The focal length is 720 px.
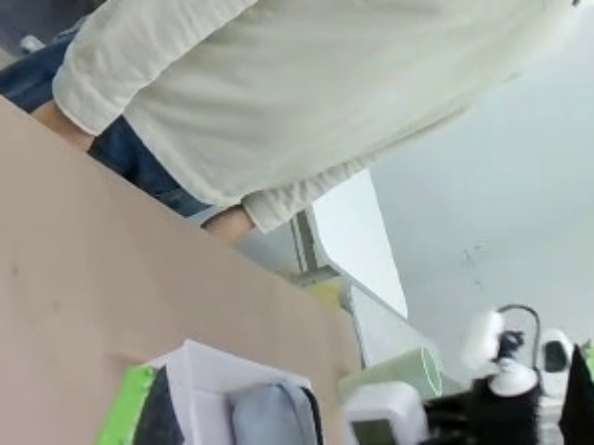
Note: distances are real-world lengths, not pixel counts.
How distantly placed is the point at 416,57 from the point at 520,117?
2.14 meters

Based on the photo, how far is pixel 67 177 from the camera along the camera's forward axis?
2.329ft

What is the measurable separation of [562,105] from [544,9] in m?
2.11

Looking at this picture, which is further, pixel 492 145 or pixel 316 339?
pixel 492 145

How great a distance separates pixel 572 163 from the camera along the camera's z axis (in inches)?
118.01

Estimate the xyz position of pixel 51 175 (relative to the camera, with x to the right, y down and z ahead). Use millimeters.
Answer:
(-242, -44, 686)

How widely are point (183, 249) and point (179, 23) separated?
0.29 m

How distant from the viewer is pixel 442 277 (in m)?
3.28

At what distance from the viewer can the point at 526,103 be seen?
2.75 meters

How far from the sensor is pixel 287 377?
0.82m

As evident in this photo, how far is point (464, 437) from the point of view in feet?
1.89

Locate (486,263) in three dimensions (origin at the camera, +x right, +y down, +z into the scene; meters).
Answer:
(0.865, 0.194, 3.238)

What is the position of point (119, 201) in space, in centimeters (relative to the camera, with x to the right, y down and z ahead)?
(-19.7, -2.2, 78.9)

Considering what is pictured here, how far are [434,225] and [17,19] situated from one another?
2027 mm

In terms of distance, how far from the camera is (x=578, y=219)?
319.4 cm

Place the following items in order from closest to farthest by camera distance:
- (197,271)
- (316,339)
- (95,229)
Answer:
(95,229) < (197,271) < (316,339)

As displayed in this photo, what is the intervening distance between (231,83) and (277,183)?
187mm

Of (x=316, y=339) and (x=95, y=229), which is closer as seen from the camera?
(x=95, y=229)

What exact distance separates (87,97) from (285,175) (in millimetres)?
300

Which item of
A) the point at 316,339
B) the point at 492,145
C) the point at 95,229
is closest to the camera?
the point at 95,229

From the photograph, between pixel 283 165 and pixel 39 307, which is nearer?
pixel 39 307

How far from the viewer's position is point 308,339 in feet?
3.82

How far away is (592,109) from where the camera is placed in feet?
9.14
